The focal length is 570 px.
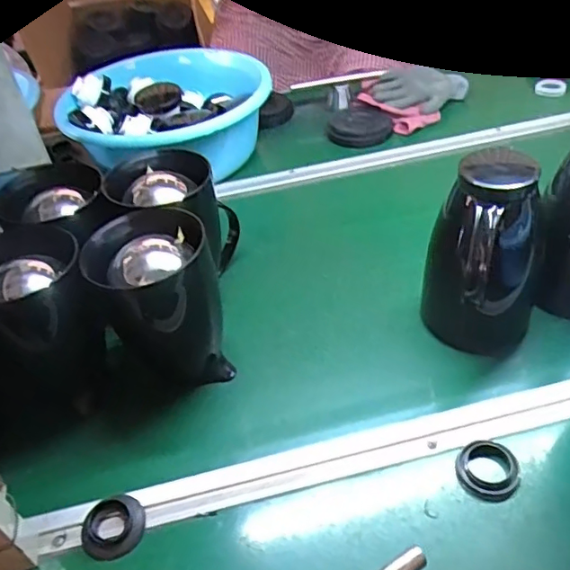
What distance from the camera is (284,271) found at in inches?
31.76

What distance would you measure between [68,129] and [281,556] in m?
0.67

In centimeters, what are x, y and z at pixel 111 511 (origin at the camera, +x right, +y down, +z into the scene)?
(-16.3, 21.3, 53.9)

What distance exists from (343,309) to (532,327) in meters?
0.23

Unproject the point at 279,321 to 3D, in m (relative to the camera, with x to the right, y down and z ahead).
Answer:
(-0.007, 0.046, 0.726)

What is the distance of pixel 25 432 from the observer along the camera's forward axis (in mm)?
593

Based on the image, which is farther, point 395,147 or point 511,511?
point 395,147

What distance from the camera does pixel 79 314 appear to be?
2.019ft

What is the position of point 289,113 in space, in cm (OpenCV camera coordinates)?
(0.8, -33.7, 112.9)

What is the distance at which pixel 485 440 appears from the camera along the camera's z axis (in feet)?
1.88

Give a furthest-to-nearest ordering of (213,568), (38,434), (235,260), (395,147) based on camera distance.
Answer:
(395,147) → (235,260) → (38,434) → (213,568)

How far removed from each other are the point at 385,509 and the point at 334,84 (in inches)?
32.12

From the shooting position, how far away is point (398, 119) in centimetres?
102.3

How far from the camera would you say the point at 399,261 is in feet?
2.64

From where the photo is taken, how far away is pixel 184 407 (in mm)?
642

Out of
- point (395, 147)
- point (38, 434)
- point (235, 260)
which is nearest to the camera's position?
point (38, 434)

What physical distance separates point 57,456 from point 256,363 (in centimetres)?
23.2

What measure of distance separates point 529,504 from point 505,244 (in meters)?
0.25

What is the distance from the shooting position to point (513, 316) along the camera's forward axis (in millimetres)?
647

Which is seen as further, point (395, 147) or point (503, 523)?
point (395, 147)

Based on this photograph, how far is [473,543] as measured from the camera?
0.51 meters

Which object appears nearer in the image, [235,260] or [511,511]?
[511,511]

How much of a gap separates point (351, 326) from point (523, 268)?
0.22 meters
